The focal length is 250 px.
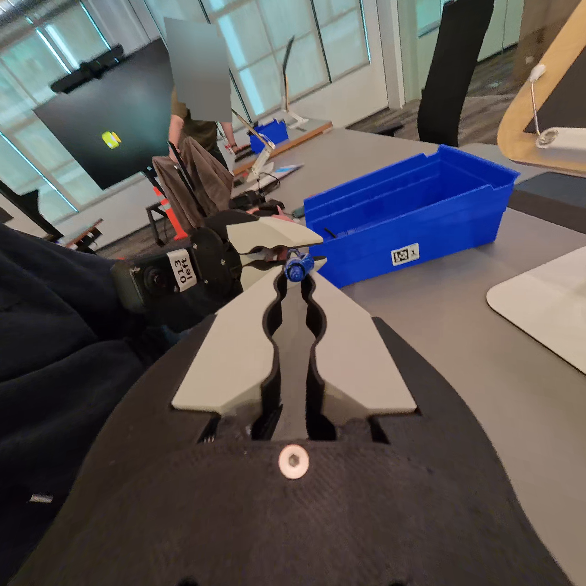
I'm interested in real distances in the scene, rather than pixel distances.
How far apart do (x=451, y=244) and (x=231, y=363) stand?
0.409 metres

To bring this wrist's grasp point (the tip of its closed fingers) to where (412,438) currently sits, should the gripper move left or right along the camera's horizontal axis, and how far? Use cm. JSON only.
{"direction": "right", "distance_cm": 2.7}

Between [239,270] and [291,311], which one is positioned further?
[291,311]

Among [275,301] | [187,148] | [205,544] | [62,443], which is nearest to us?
[205,544]

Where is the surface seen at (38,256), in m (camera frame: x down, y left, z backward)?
(-0.047, 0.329, -0.318)

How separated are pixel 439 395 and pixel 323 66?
5.594 meters

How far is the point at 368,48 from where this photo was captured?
4035 millimetres

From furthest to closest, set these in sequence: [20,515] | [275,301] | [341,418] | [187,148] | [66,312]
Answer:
[187,148], [66,312], [20,515], [275,301], [341,418]

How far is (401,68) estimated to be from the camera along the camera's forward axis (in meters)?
3.999

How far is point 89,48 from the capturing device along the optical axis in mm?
3538

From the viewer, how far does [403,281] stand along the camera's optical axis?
0.387 meters

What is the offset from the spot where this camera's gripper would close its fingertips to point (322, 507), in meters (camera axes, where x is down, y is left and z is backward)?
(0.053, -0.005, 0.109)

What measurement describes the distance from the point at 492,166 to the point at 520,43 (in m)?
4.299

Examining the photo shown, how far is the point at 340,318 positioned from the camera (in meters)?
0.094

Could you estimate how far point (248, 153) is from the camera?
196.6 centimetres

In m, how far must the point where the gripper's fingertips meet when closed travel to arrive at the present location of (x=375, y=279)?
0.295

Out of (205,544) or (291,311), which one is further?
(291,311)

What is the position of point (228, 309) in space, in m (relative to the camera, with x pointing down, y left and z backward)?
(0.007, 0.026, -0.098)

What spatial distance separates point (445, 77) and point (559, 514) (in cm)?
135.3

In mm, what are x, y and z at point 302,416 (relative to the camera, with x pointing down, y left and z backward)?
(146, -12, -290)

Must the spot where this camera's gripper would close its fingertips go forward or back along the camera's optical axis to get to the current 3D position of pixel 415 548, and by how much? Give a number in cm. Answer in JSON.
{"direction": "back", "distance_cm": 11.3}

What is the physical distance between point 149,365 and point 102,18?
5.118 metres

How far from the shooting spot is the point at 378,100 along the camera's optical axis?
14.589 ft

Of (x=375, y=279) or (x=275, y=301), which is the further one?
(x=375, y=279)

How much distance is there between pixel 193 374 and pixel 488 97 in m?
4.407

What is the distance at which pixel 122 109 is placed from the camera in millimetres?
2876

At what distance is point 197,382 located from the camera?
0.228ft
